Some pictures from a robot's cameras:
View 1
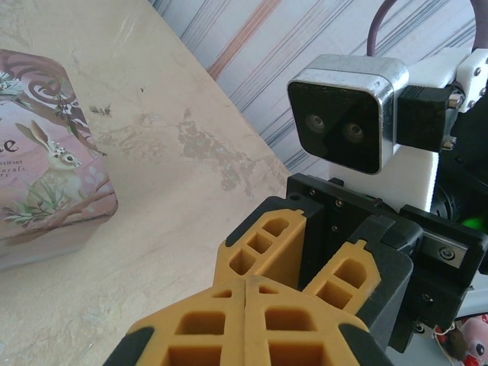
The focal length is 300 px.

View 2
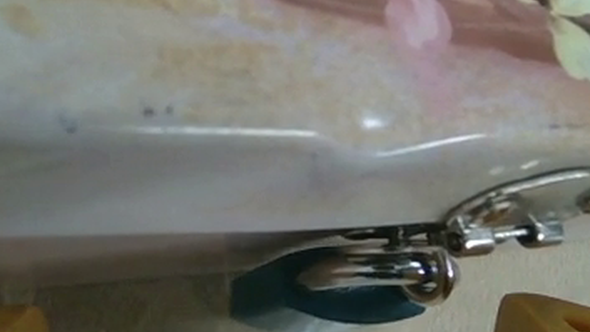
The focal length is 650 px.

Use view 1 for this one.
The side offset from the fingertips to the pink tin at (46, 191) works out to 6.0 inches left.
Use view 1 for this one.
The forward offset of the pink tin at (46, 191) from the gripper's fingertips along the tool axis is 5.1 inches.
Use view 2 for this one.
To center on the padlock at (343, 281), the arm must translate right.
